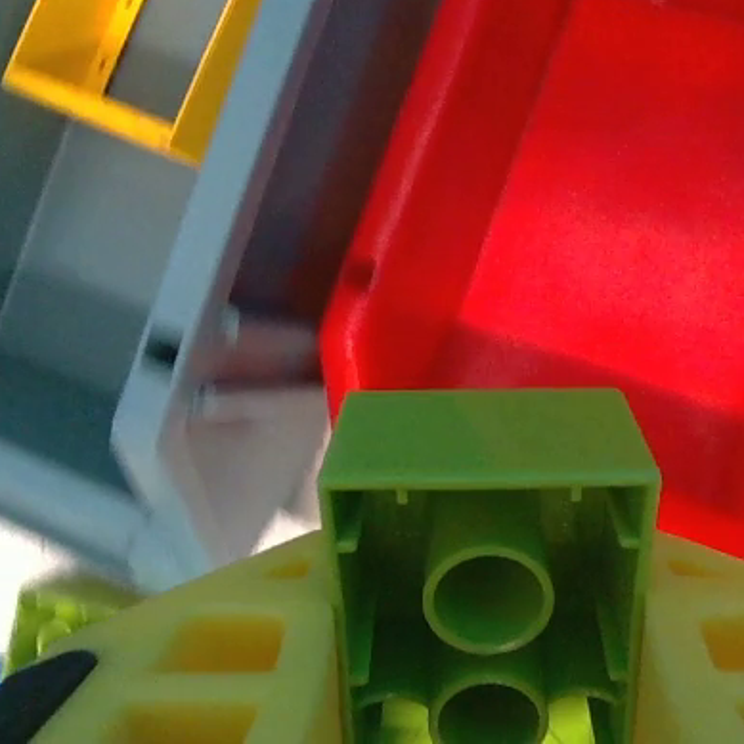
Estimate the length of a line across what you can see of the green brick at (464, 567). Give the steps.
True size: about 2.9 cm
Opposite edges: (333, 567), (645, 567)
Size in the image = 645 - 333 = 312 px
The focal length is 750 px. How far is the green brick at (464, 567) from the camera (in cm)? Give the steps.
Distance from the camera = focal length * true size / size in the image = 750 * 2.9 / 312 = 7.0 cm
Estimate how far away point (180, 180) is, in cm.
25.8
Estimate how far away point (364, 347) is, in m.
0.17
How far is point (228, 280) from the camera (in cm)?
13.3
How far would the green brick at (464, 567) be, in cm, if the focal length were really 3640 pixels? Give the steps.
Distance from the camera = focal length * true size / size in the image = 3640 * 2.9 / 312 = 33.8 cm
